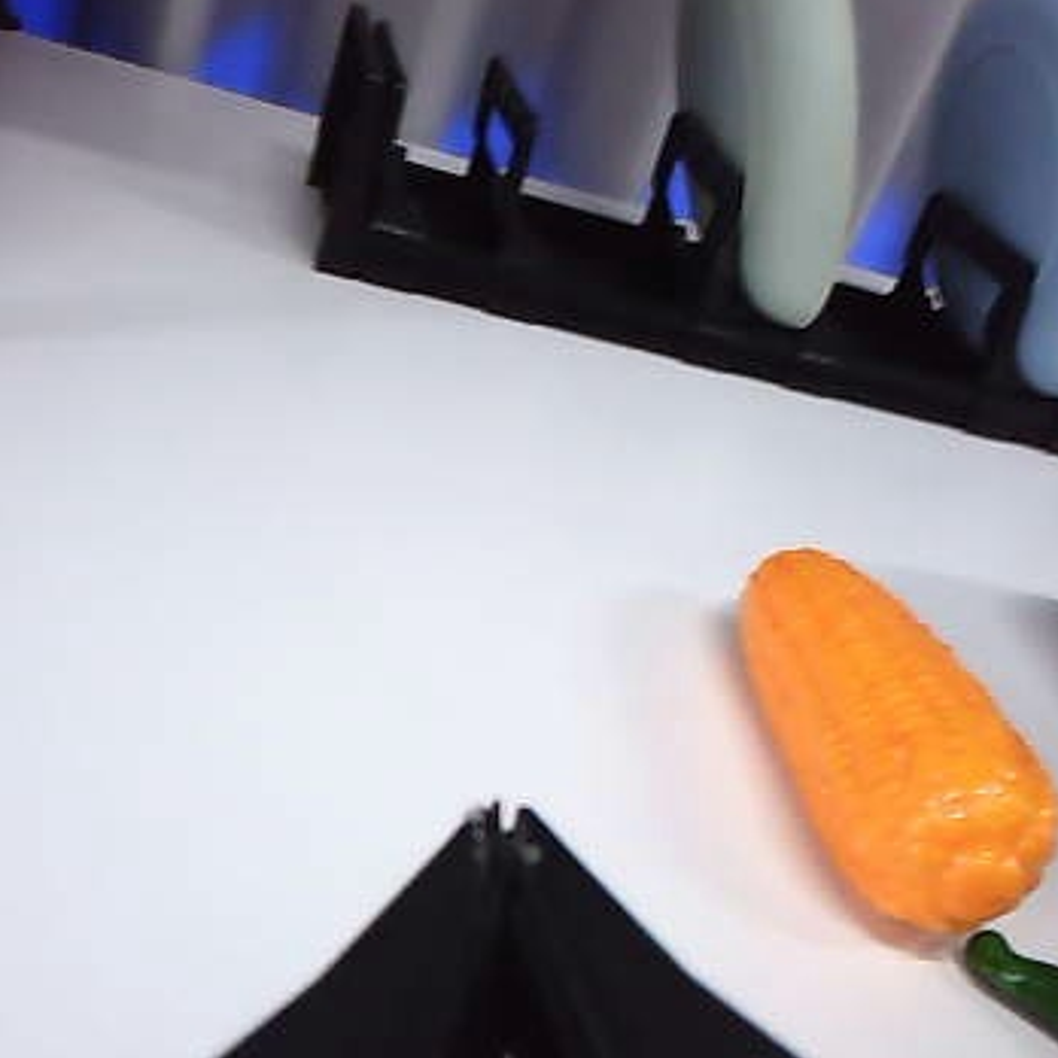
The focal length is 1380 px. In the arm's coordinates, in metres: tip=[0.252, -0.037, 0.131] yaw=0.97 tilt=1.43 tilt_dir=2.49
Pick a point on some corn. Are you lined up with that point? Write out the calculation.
Corn: pixel (895, 737)
Spot straight below the gripper: below the image
Gap right in the image ~ 0.114 m
Gap up in the image ~ 0.153 m
Image right, in the arm's axes = (cos(yaw), sin(yaw)) = (cos(0.97), sin(0.97)) = (0.565, 0.825)
Image up, in the arm's axes = (-sin(yaw), cos(yaw)) = (-0.825, 0.565)
Move = gap right * image right + gap up * image up = 0.114 * (0.565, 0.825) + 0.153 * (-0.825, 0.565) = (-0.062, 0.180) m
New position = tip + move = (0.252, -0.037) + (-0.062, 0.180) = (0.190, 0.143) m
Length of the move = sqrt((-0.062)**2 + 0.180**2) = 0.190 m
Lined up (within 0.02 m)? 0.190 >= 0.02, so no
